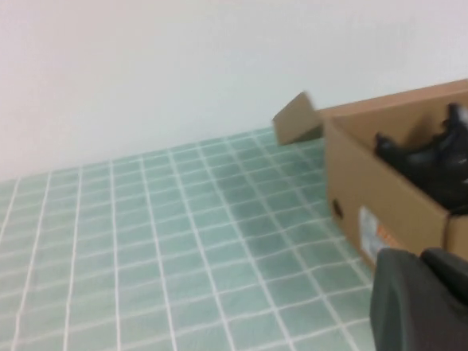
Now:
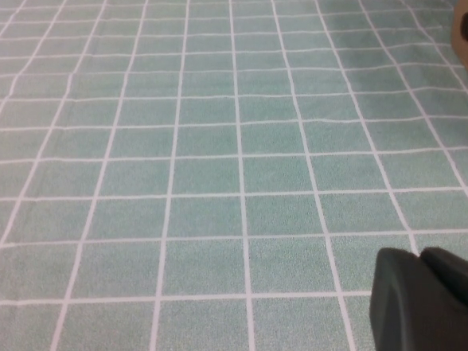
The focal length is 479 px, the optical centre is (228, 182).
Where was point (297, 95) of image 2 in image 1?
[218, 293]
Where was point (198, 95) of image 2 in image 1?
[135, 312]
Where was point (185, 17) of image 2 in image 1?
[112, 229]
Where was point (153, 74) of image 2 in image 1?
[92, 297]
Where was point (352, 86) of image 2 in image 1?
[262, 275]
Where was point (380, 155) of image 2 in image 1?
[293, 343]
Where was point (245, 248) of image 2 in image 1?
out of view
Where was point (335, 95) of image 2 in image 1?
[249, 287]
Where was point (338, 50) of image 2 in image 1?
[245, 240]
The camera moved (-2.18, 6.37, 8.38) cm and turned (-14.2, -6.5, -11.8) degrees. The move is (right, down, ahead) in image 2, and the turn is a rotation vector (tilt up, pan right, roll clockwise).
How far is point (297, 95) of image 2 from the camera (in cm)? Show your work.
In image 1: (218, 293)
Lens distortion: small
Without the rotation = (218, 293) rotated by (14.2, 6.5, 11.8) degrees = (262, 174)
Shift in y = 174 - 95 = 79 px
Pixels from centre = 174 - 182 = -8 px
Depth = (focal length * move down - pixels from centre * move ahead) / shift = (479 * 6.37 - (-8) * 8.38) / 79 = (3051.23 - (-67.04)) / 79 = 3118.27 / 79 = 39.5 cm
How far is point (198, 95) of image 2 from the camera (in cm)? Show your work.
In image 1: (135, 312)
Lens distortion: small
Without the rotation = (135, 312) rotated by (14.2, 6.5, 11.8) degrees = (181, 175)
Shift in y = 175 - 95 = 80 px
Pixels from centre = 175 - 182 = -7 px
Depth = (focal length * move down - pixels from centre * move ahead) / shift = (479 * 6.37 - (-7) * 8.38) / 80 = (3051.23 - (-58.66)) / 80 = 3109.89 / 80 = 38.9 cm
